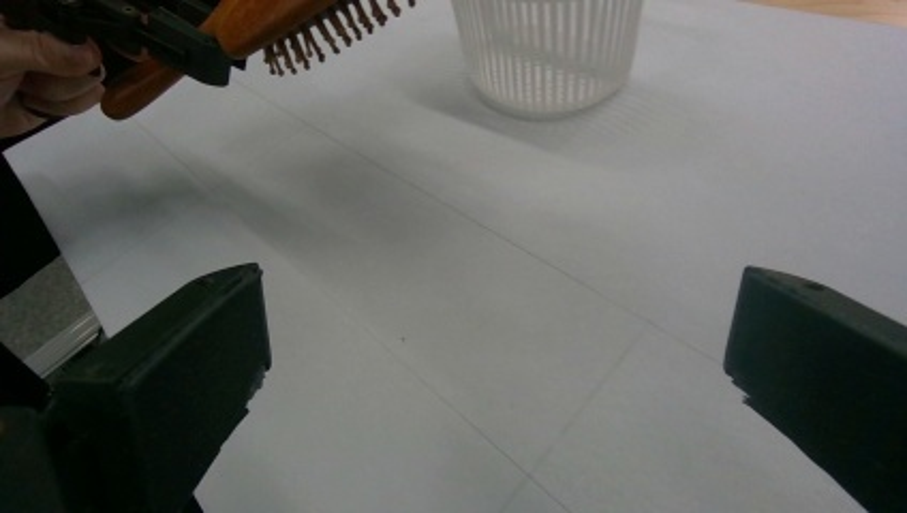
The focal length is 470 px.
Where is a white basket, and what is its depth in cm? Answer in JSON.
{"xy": [548, 48], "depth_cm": 28.5}
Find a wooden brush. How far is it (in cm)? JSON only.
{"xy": [272, 26], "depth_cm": 20.4}
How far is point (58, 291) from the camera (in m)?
1.213
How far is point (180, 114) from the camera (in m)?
0.431
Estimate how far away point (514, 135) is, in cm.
32.5
